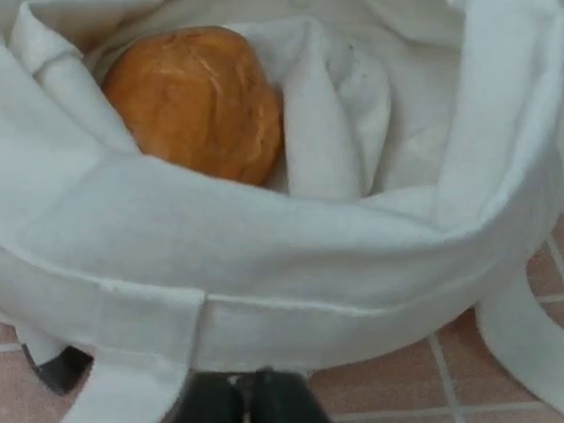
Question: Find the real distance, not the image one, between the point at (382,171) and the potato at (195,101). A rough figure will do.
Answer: 79 mm

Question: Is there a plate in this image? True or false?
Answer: false

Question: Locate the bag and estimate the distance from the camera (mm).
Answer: (93,235), 215 mm

